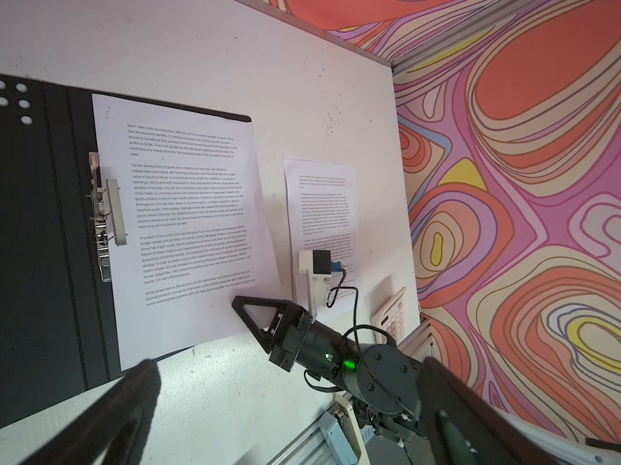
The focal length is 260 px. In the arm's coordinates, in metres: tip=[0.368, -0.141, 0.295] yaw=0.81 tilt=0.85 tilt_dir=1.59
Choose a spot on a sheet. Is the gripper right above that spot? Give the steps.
Sheet: at (195, 257)
Going straight down, the gripper lands at: (132, 293)
Error right in the image ≈ 0.074 m
Error up in the image ≈ 0.039 m
Image right, in the arm's axes = (cos(yaw), sin(yaw)) = (cos(0.81), sin(0.81)) = (0.689, 0.724)
Image up, in the arm's axes = (-sin(yaw), cos(yaw)) = (-0.724, 0.689)
Move = error right · image right + error up · image up = 0.074 · (0.689, 0.724) + 0.039 · (-0.724, 0.689) = (0.023, 0.080) m
Target = tip + move = (0.368, -0.141) + (0.023, 0.080) = (0.391, -0.061) m
Distance to move = √(0.023² + 0.080²) = 0.083 m
Lined up (within 0.02 m)? 0.083 ≥ 0.02, so no
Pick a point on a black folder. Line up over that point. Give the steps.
Black folder: at (14, 323)
Going straight down, the gripper lands at: (132, 293)
Error right in the image ≈ -0.099 m
Error up in the image ≈ -0.018 m
Image right, in the arm's axes = (cos(yaw), sin(yaw)) = (cos(0.81), sin(0.81)) = (0.689, 0.724)
Image up, in the arm's axes = (-sin(yaw), cos(yaw)) = (-0.724, 0.689)
Move = error right · image right + error up · image up = -0.099 · (0.689, 0.724) + (-0.018) · (-0.724, 0.689) = (-0.055, -0.084) m
Target = tip + move = (0.368, -0.141) + (-0.055, -0.084) = (0.313, -0.225) m
Distance to move = √((-0.055)² + (-0.084)²) = 0.100 m
Lined up to begin with (within 0.02 m)? 0.100 ≥ 0.02, so no
